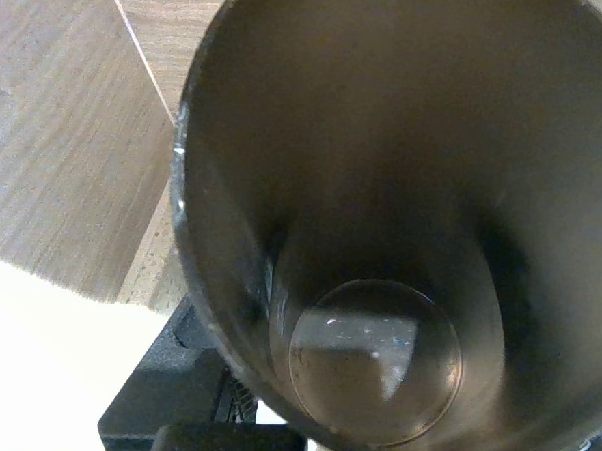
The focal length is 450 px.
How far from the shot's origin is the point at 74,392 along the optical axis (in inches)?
7.26

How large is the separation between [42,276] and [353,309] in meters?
0.118

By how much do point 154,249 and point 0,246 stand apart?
8.3cm

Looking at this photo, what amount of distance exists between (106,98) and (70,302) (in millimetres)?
87

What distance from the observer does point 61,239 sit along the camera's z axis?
17.8cm

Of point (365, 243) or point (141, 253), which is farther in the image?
point (141, 253)

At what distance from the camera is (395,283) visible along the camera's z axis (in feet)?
0.409

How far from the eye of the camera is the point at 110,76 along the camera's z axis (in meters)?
0.202

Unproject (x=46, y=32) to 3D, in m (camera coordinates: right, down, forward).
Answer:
(-0.089, -0.068, 0.167)

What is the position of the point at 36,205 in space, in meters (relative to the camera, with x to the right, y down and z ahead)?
(-0.093, -0.007, 0.166)

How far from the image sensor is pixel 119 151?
21.2cm

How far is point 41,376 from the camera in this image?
17.3 cm

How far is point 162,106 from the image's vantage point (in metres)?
0.245

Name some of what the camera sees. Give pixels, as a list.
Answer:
- dark cup [428, 226]

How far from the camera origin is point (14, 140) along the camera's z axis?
156 mm

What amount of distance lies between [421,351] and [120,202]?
0.518ft

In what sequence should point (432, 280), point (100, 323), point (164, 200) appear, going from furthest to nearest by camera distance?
point (164, 200) → point (100, 323) → point (432, 280)

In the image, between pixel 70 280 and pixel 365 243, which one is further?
pixel 70 280
